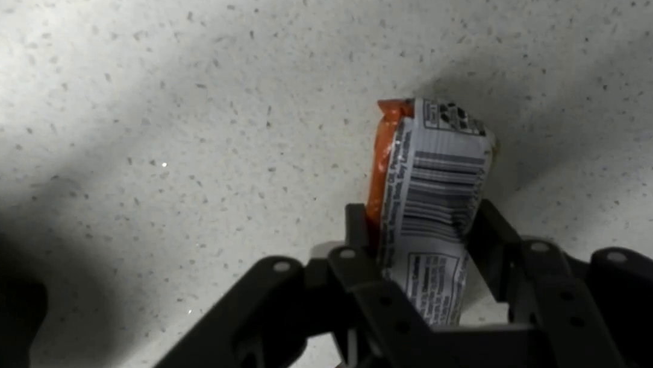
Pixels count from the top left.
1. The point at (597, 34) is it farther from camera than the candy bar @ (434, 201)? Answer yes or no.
Yes
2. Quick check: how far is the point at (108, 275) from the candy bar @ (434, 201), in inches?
Approximately 6.0 inches
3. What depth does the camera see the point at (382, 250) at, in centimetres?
Approximately 15.5 centimetres
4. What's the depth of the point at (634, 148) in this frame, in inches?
Approximately 8.3 inches
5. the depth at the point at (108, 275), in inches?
Approximately 8.1 inches
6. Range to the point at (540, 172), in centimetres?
Approximately 20.9 centimetres
